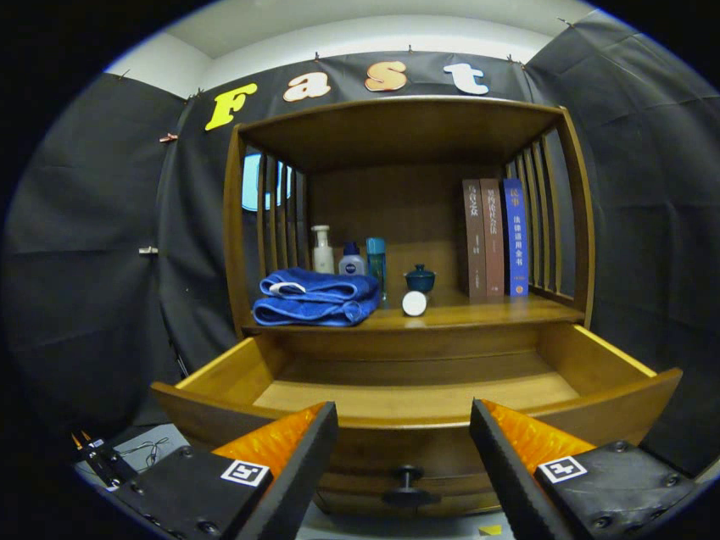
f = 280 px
(1) What is the direct line distance between the counter located at [482, 313] and the tall blue bottle located at [376, 262] in cm? Roughly is fine.
Solution: ~25 cm
(2) How distant is the folded blue towel located at [315, 297] from the white pump bottle located at [322, 251] in cm? Roughly is fine.
Solution: Close to 22 cm.
(3) Depth reading at pixel [536, 293] in cm? Roughly is fine.
Solution: 47 cm from the camera.
